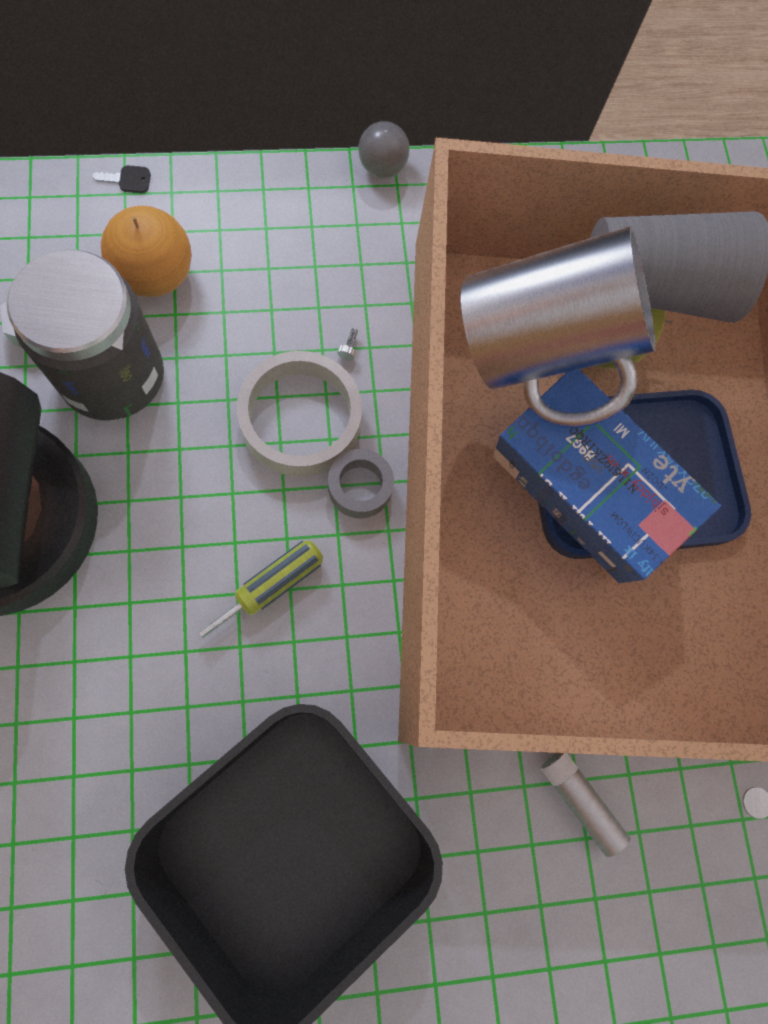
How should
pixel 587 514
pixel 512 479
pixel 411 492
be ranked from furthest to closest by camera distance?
pixel 512 479
pixel 411 492
pixel 587 514

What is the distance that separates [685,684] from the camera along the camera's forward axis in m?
0.554

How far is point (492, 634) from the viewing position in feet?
1.813

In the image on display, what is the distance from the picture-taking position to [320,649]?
544 millimetres

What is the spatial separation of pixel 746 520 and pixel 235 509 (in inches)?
15.15

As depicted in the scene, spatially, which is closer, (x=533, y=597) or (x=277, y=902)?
(x=277, y=902)

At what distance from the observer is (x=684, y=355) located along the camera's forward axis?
62.6 centimetres

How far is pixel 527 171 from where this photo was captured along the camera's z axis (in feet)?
1.768

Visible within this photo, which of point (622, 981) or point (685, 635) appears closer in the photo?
point (622, 981)

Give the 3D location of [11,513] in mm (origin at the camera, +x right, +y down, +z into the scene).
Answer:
(-218, 1, 446)

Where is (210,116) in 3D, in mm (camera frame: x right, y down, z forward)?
(-240, -547, 1055)

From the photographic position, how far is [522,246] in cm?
62.2

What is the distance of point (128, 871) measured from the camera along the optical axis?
17.04 inches

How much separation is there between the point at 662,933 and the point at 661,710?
145 millimetres

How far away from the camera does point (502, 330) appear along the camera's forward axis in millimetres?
462

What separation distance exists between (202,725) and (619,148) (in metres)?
0.599

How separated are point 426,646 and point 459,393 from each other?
244 millimetres
